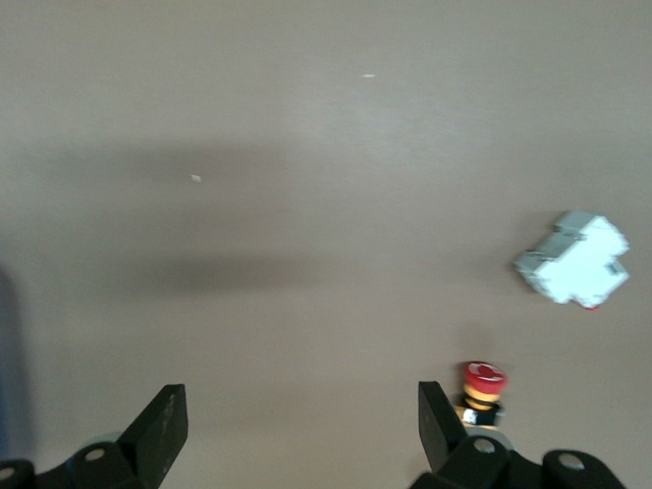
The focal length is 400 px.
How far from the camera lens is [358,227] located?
355mm

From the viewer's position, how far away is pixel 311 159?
337 mm

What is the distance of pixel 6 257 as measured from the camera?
33.6 centimetres

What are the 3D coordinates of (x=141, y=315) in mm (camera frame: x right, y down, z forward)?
(-171, 63, 359)

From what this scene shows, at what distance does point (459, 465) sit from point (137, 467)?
89 mm

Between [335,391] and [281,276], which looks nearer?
[281,276]

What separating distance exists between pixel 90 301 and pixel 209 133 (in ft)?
0.61

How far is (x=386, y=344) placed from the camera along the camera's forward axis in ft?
1.27

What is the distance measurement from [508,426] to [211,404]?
0.32 metres

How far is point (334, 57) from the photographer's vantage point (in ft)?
1.04

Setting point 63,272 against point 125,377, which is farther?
point 125,377

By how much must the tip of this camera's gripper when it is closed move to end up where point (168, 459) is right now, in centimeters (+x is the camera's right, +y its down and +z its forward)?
(-4.3, 1.2, -3.3)

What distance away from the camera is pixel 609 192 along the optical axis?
36.6cm

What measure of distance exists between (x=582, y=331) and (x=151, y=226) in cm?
43.2

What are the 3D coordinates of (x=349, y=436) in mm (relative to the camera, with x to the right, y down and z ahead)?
(23, 199, 410)

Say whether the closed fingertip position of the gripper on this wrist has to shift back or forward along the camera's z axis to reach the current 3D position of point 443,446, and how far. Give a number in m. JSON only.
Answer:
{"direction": "back", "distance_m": 0.048}

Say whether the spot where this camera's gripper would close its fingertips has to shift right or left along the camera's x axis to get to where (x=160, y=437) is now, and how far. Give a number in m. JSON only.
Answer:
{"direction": "left", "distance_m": 0.043}

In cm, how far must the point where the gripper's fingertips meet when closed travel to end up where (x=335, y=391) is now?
24.7

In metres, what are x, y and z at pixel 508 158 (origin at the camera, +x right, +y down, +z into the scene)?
(0.161, -0.078, 0.351)

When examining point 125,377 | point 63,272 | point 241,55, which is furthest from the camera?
point 125,377

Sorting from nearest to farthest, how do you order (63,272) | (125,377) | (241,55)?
(241,55), (63,272), (125,377)

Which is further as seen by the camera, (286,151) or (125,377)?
(125,377)

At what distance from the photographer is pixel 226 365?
37.8 centimetres

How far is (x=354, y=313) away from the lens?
37.5cm

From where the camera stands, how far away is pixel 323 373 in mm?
389

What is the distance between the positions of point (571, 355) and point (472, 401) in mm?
120

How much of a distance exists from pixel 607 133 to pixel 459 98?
143 mm
